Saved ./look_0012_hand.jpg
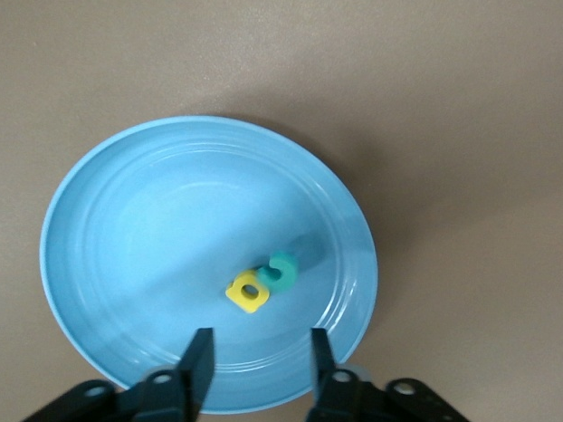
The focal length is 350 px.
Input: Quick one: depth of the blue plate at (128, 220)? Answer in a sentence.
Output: It's 8.5 inches away.
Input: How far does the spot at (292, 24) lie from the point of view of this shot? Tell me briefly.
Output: Roughly 7.3 inches from the viewpoint.
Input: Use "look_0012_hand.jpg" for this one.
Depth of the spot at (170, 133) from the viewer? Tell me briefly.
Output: Roughly 7.4 inches.
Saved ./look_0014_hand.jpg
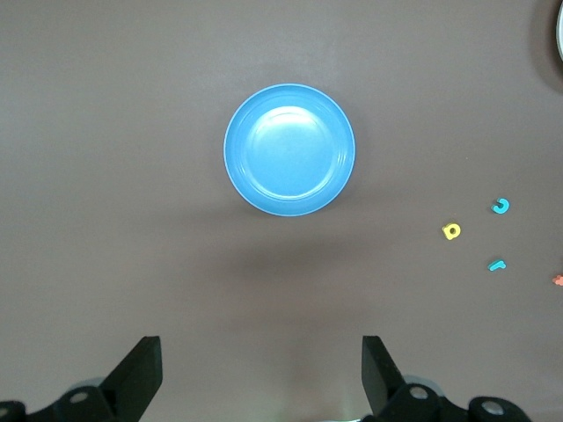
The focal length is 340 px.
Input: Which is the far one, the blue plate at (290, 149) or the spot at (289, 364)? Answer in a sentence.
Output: It's the spot at (289, 364).
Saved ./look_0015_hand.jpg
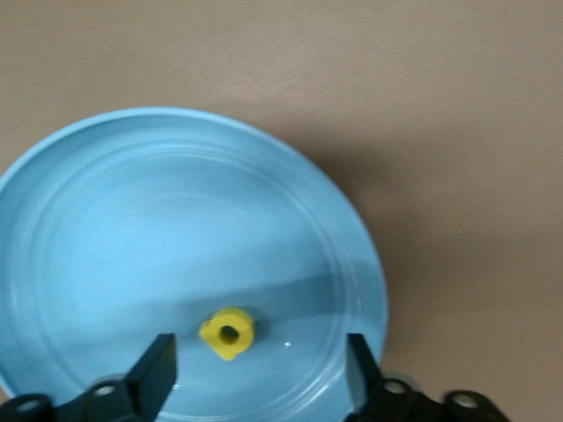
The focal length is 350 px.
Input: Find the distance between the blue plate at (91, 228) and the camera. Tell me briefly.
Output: Depth: 6.9 inches.
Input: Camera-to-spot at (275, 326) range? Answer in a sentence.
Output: Its depth is about 7.3 inches.
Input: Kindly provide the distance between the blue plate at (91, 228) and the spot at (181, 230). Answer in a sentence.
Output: My estimate is 1.8 inches.
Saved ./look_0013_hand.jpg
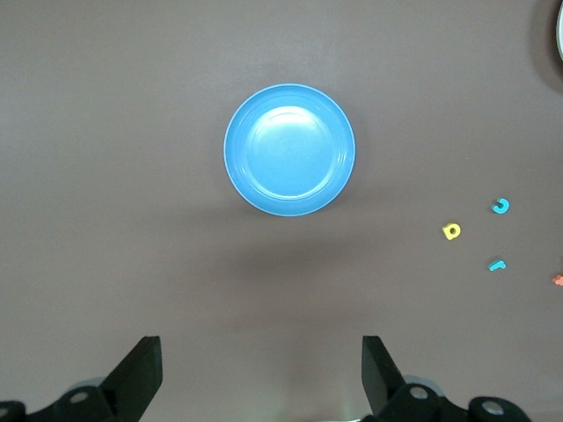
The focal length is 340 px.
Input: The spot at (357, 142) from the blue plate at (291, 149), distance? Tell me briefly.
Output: approx 4.1 inches
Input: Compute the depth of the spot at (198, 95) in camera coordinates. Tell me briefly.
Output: Maybe 20.3 inches.
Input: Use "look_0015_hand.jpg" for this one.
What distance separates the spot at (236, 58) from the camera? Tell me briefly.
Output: 6.2 inches, roughly.
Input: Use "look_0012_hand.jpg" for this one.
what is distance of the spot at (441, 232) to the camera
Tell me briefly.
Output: Depth: 8.7 inches.
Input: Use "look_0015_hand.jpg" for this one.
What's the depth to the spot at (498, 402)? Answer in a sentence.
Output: It's roughly 7.9 inches from the lens.
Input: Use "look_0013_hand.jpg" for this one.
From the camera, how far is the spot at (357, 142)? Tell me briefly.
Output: Roughly 21.0 inches from the viewpoint.
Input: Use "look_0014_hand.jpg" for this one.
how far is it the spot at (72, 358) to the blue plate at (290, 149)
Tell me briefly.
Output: Best guess: 21.8 inches.
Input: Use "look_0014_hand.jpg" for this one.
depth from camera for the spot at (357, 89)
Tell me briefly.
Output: Estimated at 20.2 inches.
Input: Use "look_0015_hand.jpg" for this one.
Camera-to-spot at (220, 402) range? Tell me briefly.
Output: About 7.7 inches from the camera.
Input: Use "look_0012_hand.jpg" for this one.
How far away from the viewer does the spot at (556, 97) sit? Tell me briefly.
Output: 7.7 inches, roughly.
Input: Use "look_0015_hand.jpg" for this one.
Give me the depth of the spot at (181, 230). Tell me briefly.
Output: About 6.8 inches.
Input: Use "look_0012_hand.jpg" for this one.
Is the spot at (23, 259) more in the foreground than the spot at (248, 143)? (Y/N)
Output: N
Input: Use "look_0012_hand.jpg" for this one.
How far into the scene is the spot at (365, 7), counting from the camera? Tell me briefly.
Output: 7.2 inches or so.
